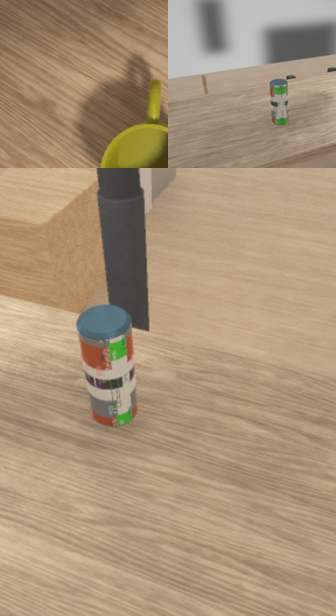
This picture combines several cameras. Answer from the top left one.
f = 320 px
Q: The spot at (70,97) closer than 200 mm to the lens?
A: No
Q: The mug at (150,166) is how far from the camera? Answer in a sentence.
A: I'd estimate 306 mm.
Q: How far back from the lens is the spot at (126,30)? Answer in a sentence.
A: The spot at (126,30) sits about 327 mm away.
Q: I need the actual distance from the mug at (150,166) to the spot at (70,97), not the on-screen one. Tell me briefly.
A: Around 104 mm, point to point.
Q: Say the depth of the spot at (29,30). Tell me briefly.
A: Maybe 351 mm.
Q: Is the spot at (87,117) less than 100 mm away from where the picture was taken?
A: No
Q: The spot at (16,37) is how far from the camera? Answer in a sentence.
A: Its depth is about 353 mm.
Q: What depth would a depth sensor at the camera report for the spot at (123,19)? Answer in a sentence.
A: I'd estimate 328 mm.
